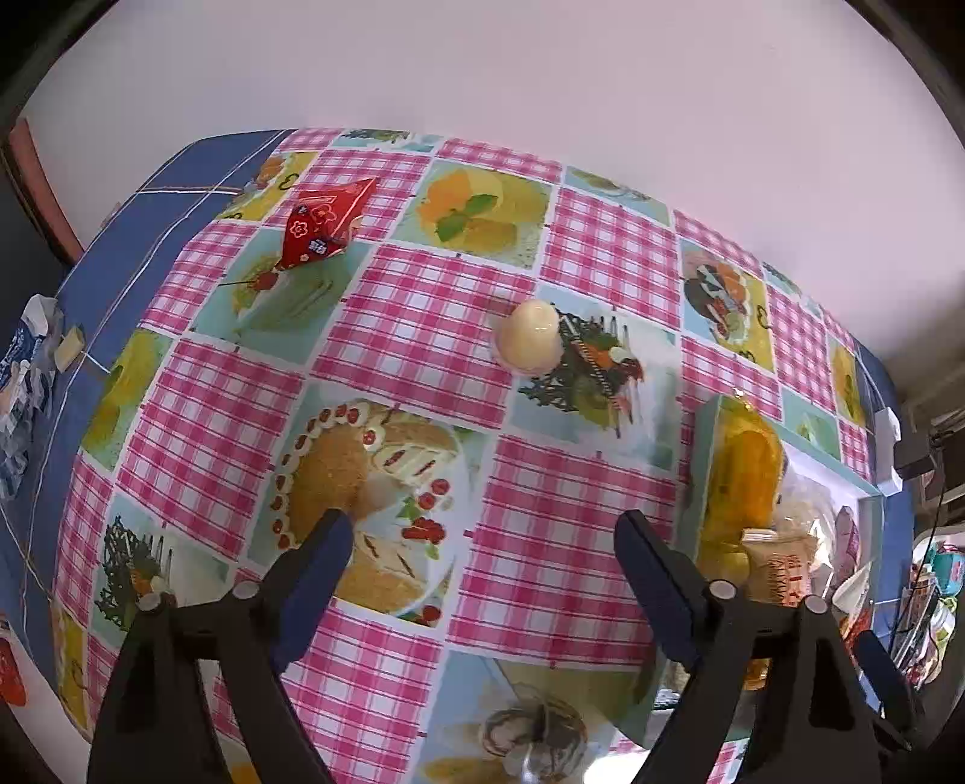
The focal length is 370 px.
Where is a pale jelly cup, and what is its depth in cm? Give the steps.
Location: (531, 337)
Edge pixels: (522, 301), (532, 376)
Size in the image = √((532 − 522)² + (376 − 301)²) = 76 px
Real size ≈ 4.6 cm
Distance = focal length × real size / size in the image = 370 × 4.6 / 76 = 22.4 cm
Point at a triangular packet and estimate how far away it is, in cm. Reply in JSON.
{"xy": [322, 219], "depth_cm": 19.6}
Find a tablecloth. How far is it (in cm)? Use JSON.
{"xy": [421, 337], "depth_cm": 22.8}
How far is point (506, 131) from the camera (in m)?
0.290
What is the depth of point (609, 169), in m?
0.298
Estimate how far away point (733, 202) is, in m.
0.274
